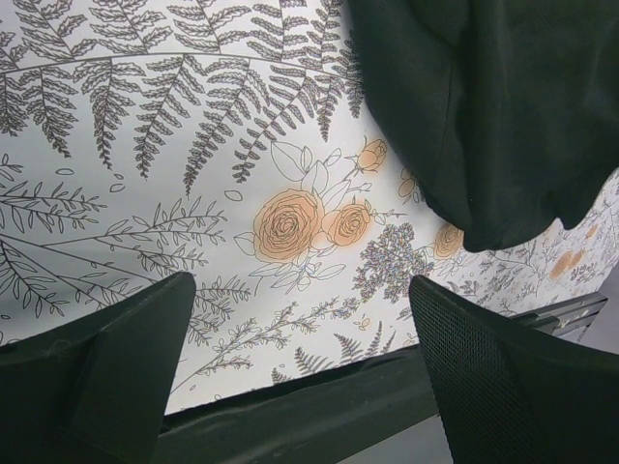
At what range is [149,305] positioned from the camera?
0.356 feet

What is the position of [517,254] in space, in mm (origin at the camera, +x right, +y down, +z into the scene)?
(205, 18, 357)

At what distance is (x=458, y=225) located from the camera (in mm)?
224

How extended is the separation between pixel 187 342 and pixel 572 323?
63.7 centimetres

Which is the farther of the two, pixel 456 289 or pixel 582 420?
pixel 456 289

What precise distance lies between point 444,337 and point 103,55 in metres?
0.133

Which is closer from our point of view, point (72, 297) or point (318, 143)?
point (72, 297)

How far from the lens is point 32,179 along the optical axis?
0.392ft

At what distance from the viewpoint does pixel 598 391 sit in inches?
2.07

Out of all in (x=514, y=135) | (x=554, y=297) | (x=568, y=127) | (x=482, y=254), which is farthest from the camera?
(x=554, y=297)

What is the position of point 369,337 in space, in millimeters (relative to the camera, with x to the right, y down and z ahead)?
(50, 76, 281)

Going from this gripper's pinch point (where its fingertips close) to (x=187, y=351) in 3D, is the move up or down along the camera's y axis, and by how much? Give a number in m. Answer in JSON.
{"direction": "down", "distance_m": 0.040}

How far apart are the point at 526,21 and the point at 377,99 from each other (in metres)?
0.073

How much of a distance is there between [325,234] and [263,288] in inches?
1.71

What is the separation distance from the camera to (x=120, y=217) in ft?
0.460

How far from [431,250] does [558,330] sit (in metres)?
0.441

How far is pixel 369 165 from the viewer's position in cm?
19.7

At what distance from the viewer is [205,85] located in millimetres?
134

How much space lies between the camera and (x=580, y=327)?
637mm

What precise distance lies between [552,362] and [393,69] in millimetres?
130

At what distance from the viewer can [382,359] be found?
1.013 ft

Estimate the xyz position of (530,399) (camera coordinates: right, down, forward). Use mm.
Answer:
(42, 30, 68)

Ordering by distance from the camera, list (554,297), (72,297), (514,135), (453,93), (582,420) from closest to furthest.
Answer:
1. (582,420)
2. (72,297)
3. (453,93)
4. (514,135)
5. (554,297)

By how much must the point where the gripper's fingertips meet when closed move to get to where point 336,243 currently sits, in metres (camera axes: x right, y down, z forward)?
(0.020, -0.014, 0.062)

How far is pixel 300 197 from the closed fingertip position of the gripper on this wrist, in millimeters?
49

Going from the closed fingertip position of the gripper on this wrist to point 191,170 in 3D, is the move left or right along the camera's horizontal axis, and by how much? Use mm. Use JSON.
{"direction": "left", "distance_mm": 42}

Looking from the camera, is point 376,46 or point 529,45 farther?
point 529,45
